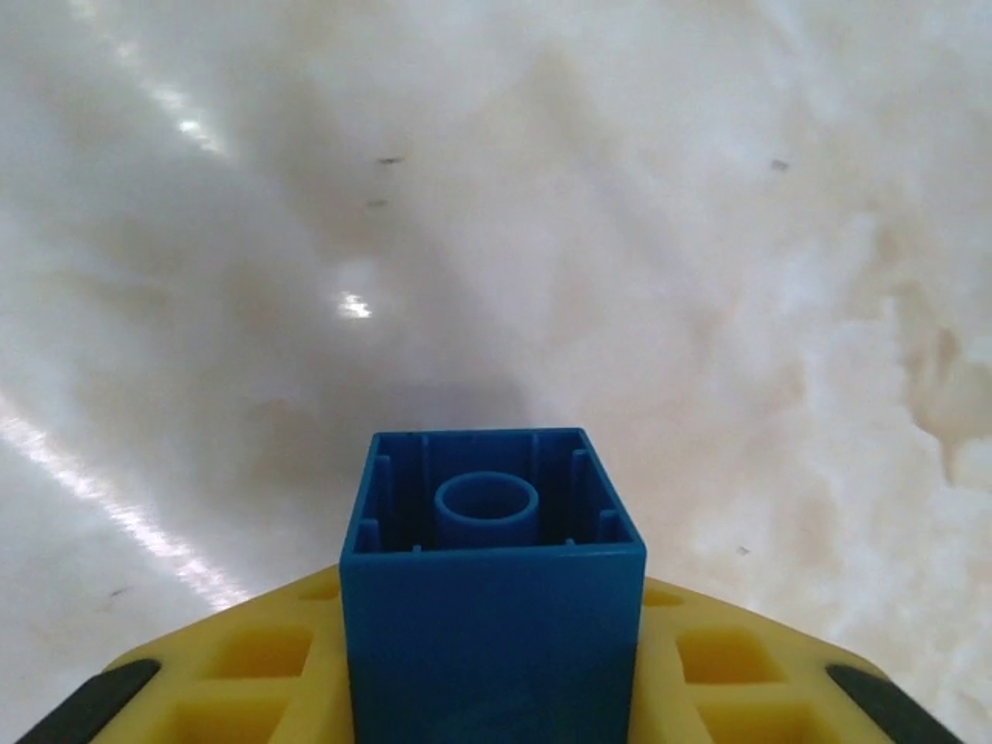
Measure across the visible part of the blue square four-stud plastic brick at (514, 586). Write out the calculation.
True size: about 3.1 cm
Edge pixels: (341, 586), (642, 586)
Size in the image = 642 - 341 = 301 px
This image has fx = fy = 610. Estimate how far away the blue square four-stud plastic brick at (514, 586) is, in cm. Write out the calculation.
Distance from the camera = focal length * true size / size in the image = 610 * 3.1 / 301 = 6.3 cm
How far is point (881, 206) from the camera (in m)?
0.133
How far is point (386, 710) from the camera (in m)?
0.067
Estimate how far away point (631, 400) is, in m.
0.126
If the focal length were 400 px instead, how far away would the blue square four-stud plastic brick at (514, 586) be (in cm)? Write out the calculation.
Distance from the camera = focal length * true size / size in the image = 400 * 3.1 / 301 = 4.1 cm
